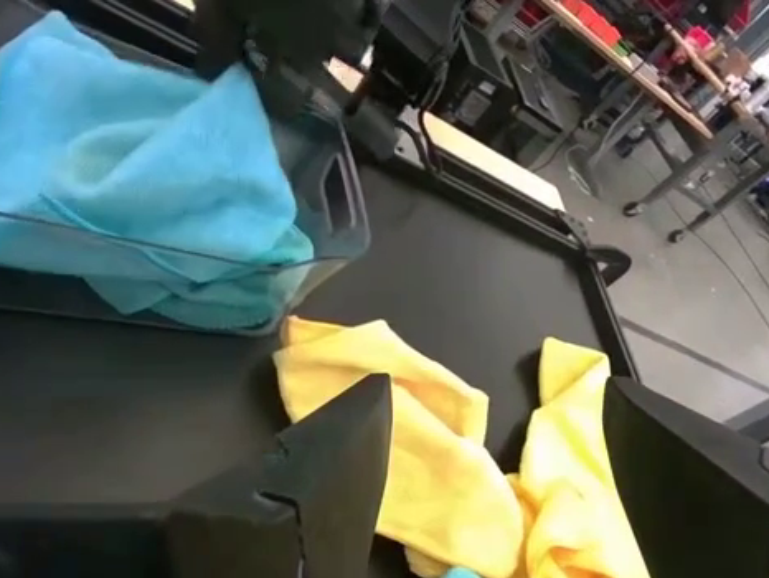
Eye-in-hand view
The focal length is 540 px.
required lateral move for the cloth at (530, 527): right
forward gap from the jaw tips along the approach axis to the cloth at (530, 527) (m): 0.195
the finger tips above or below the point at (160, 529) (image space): above
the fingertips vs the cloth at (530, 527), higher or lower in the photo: higher
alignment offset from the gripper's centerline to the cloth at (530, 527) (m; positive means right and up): (0.044, -0.222)
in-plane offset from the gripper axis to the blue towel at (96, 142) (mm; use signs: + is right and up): (-179, 38)
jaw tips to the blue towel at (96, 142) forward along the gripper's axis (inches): 6.5
